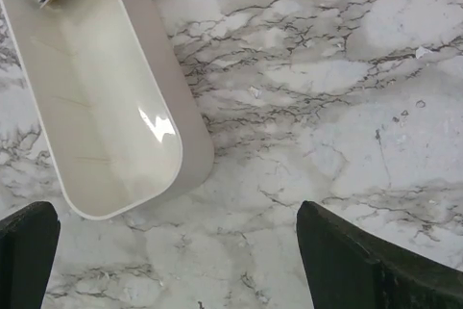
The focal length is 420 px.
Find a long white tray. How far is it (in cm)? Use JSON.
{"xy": [120, 117], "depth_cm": 38.1}
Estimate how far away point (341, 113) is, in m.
0.313
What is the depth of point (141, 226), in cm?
37.2
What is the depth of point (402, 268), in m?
0.084
